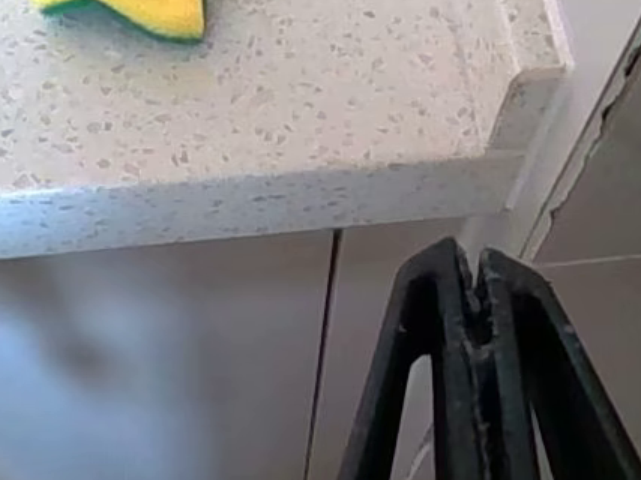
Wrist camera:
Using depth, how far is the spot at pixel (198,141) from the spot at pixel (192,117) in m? My estimate is 0.008 meters.
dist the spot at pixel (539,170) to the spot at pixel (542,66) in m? roughly 0.036 meters
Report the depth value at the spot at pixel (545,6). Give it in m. Close to 0.300 meters.
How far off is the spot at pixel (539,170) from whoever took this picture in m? Looks like 0.312 meters.
